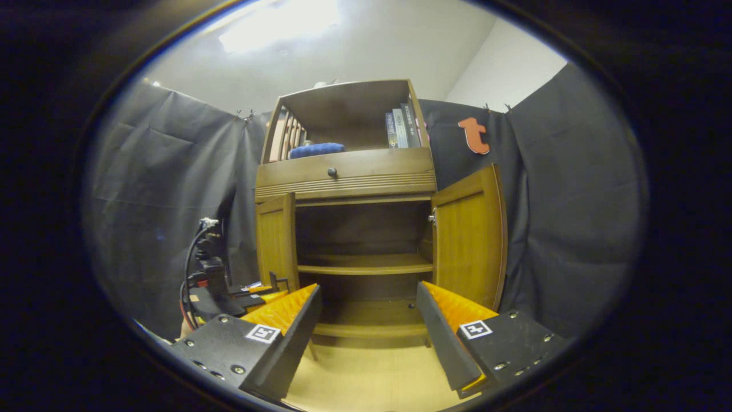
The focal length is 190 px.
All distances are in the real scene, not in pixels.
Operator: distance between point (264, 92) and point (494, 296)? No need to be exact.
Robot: 97 in
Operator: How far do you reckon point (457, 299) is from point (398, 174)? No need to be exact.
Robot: 17 in
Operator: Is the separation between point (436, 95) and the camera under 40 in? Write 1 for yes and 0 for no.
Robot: 0
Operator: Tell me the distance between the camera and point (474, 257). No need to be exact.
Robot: 10 in
